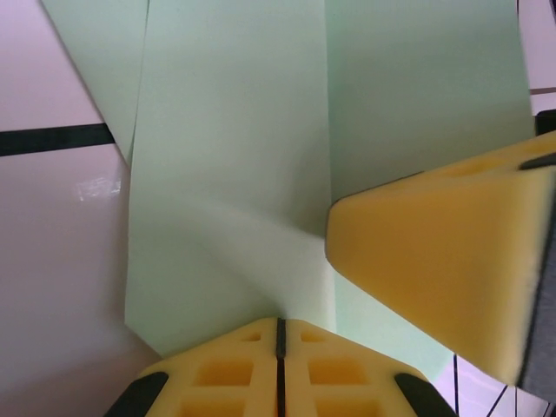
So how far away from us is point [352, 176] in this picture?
4 inches

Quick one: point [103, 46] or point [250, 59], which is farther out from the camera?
Point [250, 59]

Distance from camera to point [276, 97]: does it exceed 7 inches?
No

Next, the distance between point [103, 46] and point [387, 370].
3 inches

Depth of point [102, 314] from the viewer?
3 inches

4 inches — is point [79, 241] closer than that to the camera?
Yes

